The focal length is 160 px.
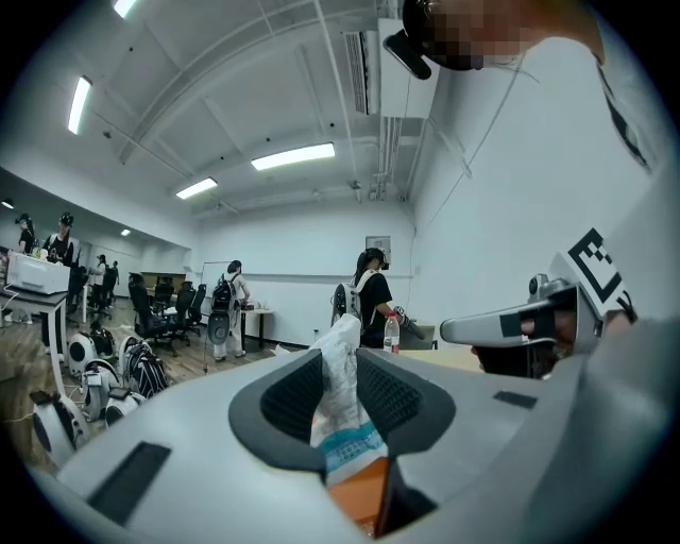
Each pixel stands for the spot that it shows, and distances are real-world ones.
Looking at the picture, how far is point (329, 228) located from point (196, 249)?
13.242 feet

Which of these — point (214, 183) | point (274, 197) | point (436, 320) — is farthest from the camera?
point (274, 197)

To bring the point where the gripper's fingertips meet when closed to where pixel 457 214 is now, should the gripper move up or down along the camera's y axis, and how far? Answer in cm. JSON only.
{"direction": "up", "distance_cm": 65.3}

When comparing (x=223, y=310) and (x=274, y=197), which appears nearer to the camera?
(x=223, y=310)

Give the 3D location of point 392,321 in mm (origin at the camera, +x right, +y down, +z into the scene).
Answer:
(226, 211, 655)

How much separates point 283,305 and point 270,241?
1.437 meters

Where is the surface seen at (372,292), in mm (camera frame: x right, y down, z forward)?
(261, 163, 1266)

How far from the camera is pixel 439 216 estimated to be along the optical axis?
71.05 inches

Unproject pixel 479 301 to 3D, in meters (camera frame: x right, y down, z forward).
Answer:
(1.124, 0.232, 1.043)

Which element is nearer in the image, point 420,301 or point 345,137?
point 345,137

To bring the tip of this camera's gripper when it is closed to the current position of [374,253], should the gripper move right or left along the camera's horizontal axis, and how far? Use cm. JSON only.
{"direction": "right", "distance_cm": 30.4}

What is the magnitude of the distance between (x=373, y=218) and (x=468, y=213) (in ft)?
6.721

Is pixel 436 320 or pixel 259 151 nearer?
pixel 436 320

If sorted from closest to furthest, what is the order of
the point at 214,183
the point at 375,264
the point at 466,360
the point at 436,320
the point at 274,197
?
the point at 466,360 → the point at 375,264 → the point at 436,320 → the point at 214,183 → the point at 274,197

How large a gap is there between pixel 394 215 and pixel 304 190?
1865 mm

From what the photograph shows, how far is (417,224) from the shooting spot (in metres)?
2.723

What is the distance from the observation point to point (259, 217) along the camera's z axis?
3.521 m

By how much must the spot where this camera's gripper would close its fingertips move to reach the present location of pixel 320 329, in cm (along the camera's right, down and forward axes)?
(-38.9, 107.6, 292.6)

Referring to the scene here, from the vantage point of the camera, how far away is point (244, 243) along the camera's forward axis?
3492 millimetres

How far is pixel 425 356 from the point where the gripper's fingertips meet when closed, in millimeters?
803

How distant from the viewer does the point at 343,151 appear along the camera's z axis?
2.258 m

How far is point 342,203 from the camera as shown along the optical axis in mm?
3249

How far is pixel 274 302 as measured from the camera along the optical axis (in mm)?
3232

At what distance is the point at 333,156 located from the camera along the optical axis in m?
2.387

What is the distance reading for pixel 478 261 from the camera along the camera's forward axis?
3.550ft

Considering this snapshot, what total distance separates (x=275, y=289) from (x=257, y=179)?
2.360 metres

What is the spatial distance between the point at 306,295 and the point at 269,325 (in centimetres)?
106.8
